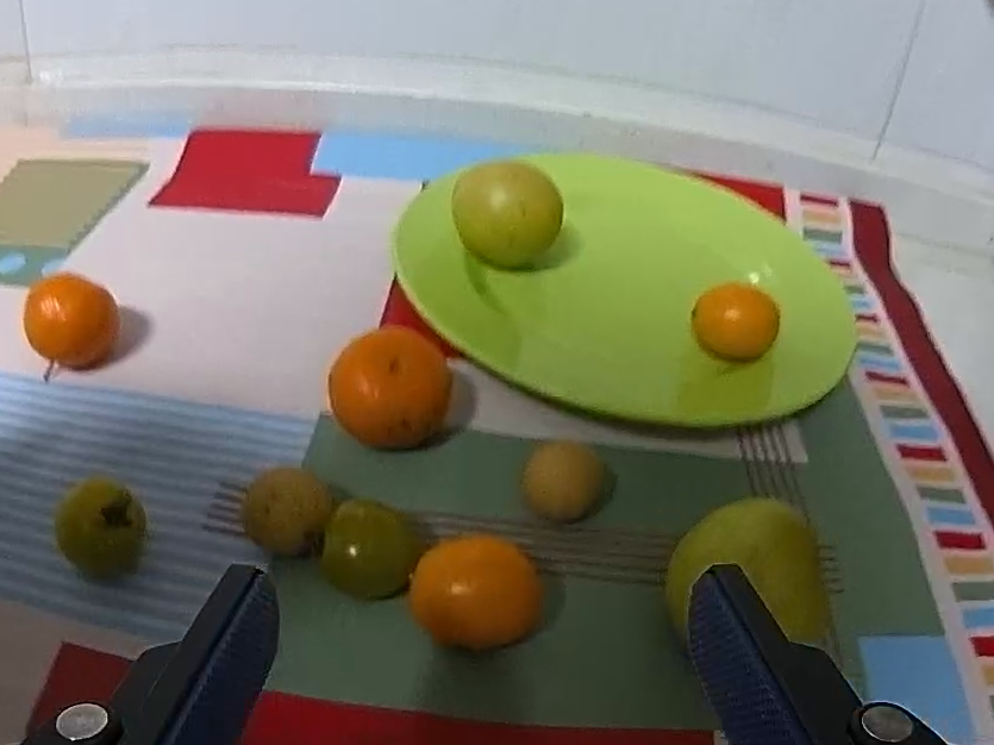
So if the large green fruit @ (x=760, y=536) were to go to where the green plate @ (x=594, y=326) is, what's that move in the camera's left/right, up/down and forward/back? 3 centimetres to the left, then 6 centimetres up, then 13 centimetres forward.
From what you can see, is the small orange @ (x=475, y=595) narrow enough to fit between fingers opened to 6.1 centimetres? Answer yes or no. Yes.
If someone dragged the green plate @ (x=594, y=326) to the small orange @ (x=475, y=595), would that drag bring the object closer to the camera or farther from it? Closer.
